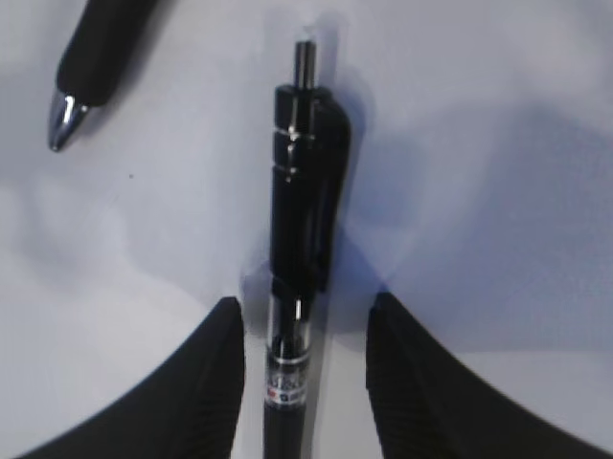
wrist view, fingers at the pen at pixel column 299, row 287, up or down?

up

